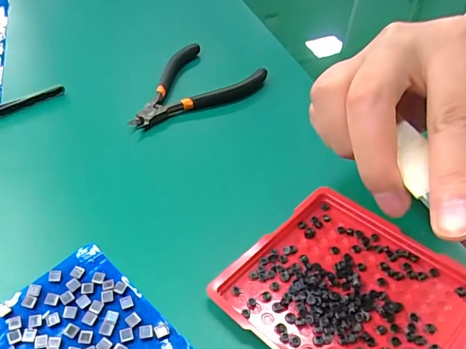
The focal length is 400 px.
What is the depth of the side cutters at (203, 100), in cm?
32.0
